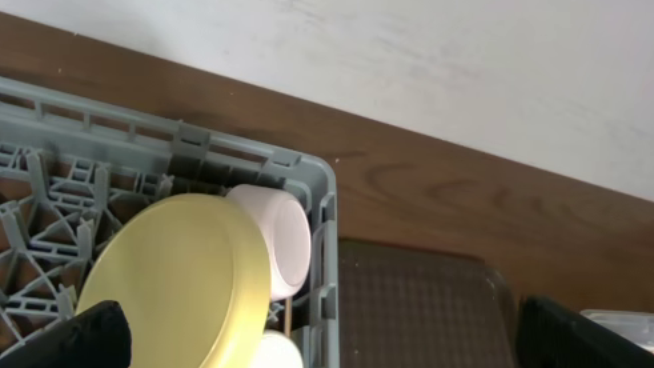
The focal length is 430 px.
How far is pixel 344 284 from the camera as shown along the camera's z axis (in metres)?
0.517

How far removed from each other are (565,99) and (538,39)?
143 mm

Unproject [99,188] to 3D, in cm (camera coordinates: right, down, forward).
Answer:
(-21.9, 0.4, 41.0)

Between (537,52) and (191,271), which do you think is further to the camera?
(537,52)

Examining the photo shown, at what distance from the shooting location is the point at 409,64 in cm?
57.1

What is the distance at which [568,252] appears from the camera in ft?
2.388

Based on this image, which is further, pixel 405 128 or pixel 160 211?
pixel 405 128

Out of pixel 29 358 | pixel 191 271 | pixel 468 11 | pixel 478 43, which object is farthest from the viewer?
pixel 478 43

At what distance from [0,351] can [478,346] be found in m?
0.509

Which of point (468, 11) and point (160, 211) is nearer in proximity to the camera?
point (160, 211)

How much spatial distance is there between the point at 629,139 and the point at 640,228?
23.1 cm

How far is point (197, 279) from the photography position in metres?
0.308

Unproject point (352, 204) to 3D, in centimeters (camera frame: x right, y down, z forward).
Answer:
(3.3, 2.7, 57.9)

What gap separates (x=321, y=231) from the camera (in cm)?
44.3

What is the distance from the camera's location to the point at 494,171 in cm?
74.3

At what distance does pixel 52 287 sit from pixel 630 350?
42.1 centimetres

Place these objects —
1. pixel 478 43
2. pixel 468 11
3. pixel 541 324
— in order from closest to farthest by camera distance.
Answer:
pixel 541 324 → pixel 468 11 → pixel 478 43

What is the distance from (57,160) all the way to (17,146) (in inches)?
1.46

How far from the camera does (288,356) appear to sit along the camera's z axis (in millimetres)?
345

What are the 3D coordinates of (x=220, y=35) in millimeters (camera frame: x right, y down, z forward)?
(-131, -183, 522)

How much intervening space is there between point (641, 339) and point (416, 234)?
34.7cm

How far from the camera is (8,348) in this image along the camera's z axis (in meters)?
0.347

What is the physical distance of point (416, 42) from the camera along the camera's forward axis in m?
0.537
